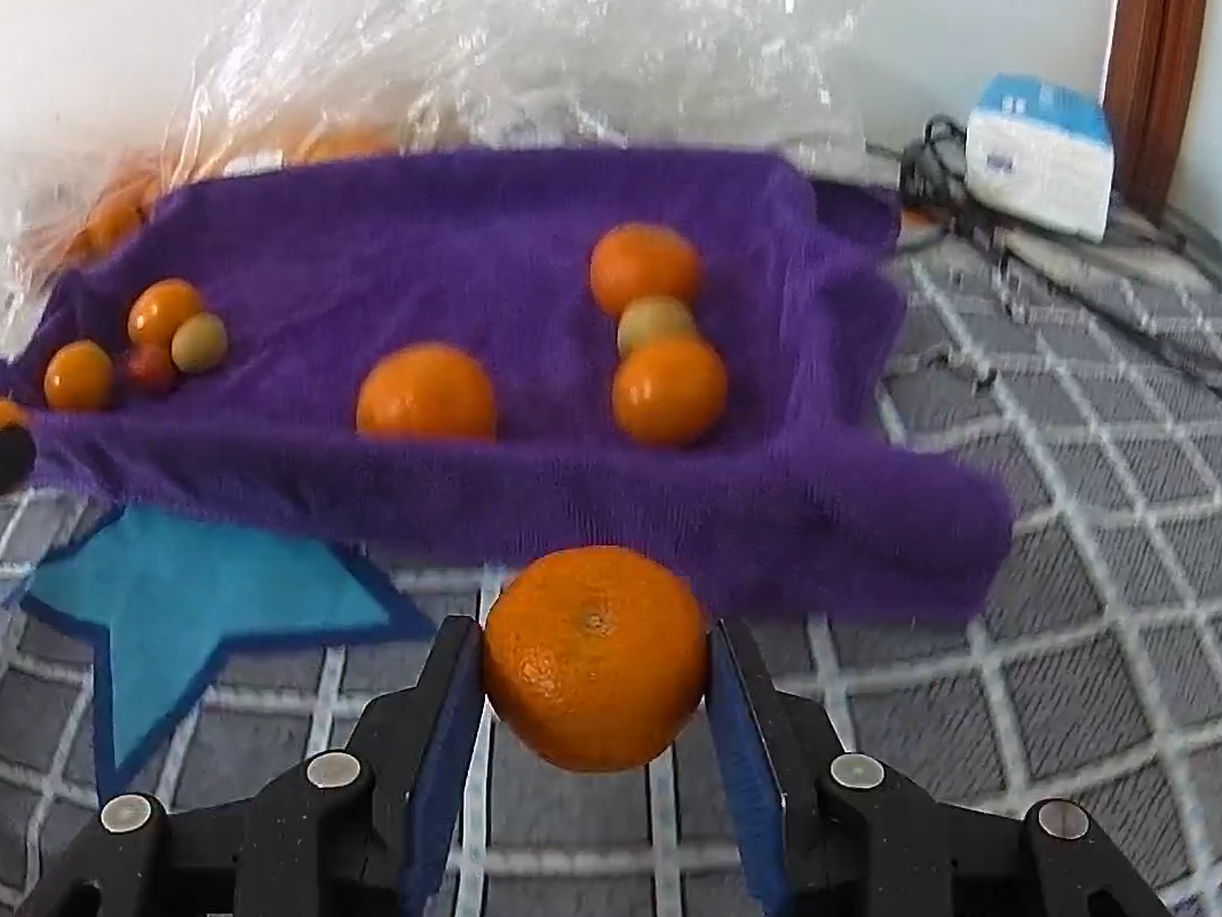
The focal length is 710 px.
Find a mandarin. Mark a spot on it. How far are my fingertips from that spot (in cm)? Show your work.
Where the fingertips would meet: at (601, 652), depth ≈ 12.9 cm
Mandarin: at (596, 658), depth ≈ 10.3 cm
Ahead = object depth − fingertip depth = 10.3 − 12.9 = -2.6 cm
Right of the fingertips ≈ -0.1 cm
Down from the fingertips ≈ -0.6 cm
Distance = √(ahead² + right² + down²) = √((-2.6)² + (-0.1)² + (-0.6)²) = 2.7 cm
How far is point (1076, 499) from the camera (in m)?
0.179
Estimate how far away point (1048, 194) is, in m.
0.310
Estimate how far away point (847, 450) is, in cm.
15.9
